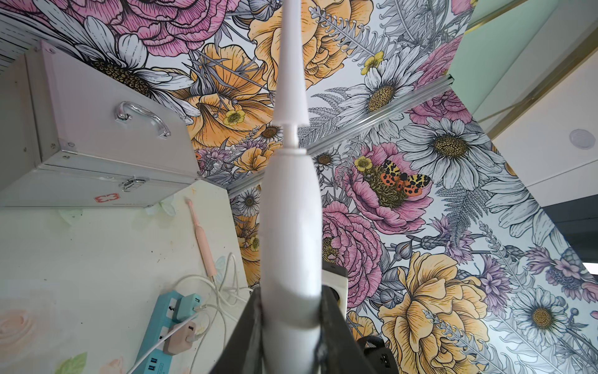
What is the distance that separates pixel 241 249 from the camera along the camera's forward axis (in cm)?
88.8

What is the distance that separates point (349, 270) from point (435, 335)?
285 mm

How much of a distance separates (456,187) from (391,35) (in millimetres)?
490

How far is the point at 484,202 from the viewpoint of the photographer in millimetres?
656

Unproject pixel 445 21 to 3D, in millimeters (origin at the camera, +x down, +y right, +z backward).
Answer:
(-398, 409, -559)

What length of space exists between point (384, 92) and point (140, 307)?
0.874 meters

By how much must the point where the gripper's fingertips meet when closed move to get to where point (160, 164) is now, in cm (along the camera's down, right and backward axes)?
(-7.9, -23.8, -28.5)

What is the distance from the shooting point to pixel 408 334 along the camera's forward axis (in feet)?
2.104

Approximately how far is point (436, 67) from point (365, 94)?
0.259 m

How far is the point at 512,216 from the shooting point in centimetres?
62.5

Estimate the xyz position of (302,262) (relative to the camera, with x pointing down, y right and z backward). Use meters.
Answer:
(0.027, 0.003, -0.074)

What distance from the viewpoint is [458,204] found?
677mm

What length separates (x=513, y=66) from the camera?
1.109 metres

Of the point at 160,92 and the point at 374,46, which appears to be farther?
the point at 374,46

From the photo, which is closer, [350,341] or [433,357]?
[350,341]

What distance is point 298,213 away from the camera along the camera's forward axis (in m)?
0.073

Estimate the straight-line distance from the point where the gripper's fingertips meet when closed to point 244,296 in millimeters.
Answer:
719

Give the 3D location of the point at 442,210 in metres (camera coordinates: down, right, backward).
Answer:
(0.092, 0.491, -0.688)

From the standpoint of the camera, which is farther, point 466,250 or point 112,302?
point 466,250

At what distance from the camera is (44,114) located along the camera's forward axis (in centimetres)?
25.6

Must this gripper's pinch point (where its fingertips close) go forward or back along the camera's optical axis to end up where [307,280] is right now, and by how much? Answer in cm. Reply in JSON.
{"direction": "back", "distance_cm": 2.0}

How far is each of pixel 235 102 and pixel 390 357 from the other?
21.86 inches

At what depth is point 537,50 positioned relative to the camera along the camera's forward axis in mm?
1063

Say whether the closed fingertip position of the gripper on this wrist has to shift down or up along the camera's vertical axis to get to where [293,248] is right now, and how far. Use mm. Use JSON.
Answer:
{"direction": "up", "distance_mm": 28}

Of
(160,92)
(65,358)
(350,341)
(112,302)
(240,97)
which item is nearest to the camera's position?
(350,341)

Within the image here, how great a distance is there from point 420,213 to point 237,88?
674 mm

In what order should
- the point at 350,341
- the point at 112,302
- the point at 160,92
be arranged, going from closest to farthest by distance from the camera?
the point at 350,341
the point at 112,302
the point at 160,92
